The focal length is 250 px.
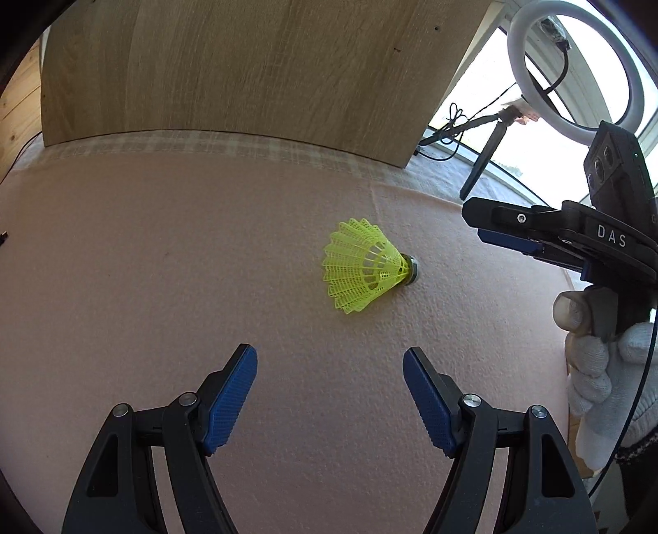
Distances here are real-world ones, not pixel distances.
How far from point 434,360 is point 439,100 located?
30.4 centimetres

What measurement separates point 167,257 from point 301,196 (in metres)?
0.13

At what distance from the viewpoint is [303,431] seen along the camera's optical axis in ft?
0.44

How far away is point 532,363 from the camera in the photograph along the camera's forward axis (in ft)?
0.78

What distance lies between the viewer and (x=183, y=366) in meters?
0.13

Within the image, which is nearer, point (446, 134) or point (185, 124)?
point (185, 124)

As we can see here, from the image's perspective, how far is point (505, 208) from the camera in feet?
0.37

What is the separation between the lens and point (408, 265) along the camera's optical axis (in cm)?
19.3

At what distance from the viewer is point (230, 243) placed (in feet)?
0.58

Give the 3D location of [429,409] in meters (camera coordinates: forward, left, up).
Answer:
(0.079, -0.036, -0.047)

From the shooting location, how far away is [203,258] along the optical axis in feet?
0.54

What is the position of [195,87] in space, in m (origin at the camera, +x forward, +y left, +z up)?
(0.184, 0.146, 0.208)

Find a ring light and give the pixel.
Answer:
[576, 70]

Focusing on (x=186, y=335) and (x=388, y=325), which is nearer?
(x=186, y=335)

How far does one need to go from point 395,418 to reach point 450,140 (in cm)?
53.3

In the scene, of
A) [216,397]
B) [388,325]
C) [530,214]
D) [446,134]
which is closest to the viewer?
[216,397]

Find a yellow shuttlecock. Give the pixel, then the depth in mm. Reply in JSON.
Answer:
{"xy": [364, 267], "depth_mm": 157}

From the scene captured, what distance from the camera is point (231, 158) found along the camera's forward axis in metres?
0.22

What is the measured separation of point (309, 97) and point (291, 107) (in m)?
0.02

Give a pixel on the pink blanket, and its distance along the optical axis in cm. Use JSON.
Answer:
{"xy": [165, 267], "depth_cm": 15.0}
